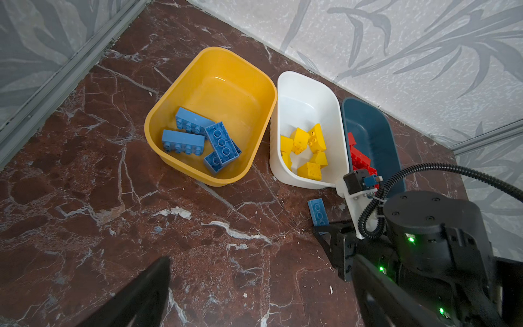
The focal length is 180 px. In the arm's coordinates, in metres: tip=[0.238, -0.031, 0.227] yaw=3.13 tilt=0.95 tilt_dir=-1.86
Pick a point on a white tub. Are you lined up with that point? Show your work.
White tub: pixel (306, 93)
Where the gripper would land if lowered vertically: (205, 259)
Offset right in the image: about 0.200 m
Offset up in the image: about 0.349 m
Image right, in the arm's axes = (cos(yaw), sin(yaw)) = (cos(3.13), sin(3.13)) = (-1.000, 0.012)
Image up, in the arm's axes = (-sin(yaw), cos(yaw)) = (-0.012, -1.000)
Move = offset right * image right + offset up * image up = 0.200 * (-1.000, 0.012) + 0.349 * (-0.012, -1.000) = (-0.204, -0.347) m
Target = tip + move = (0.238, -0.031) + (-0.204, -0.347) = (0.034, -0.378) m
Distance to move = sqrt((-0.204)^2 + (-0.347)^2) = 0.403 m
Lined up (within 0.02 m)? 0.403 >= 0.02, so no
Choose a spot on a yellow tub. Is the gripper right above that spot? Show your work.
Yellow tub: pixel (226, 93)
Where the gripper would land if lowered vertically: (205, 259)
Offset right in the image: about 0.006 m
Offset up in the image: about 0.305 m
Image right, in the arm's axes = (cos(yaw), sin(yaw)) = (cos(3.13), sin(3.13)) = (-1.000, 0.012)
Image up, in the arm's axes = (-sin(yaw), cos(yaw)) = (-0.012, -1.000)
Move = offset right * image right + offset up * image up = 0.006 * (-1.000, 0.012) + 0.305 * (-0.012, -1.000) = (-0.010, -0.305) m
Target = tip + move = (0.238, -0.031) + (-0.010, -0.305) = (0.228, -0.336) m
Distance to move = sqrt((-0.010)^2 + (-0.305)^2) = 0.305 m
Lined up (within 0.02 m)? 0.305 >= 0.02, so no
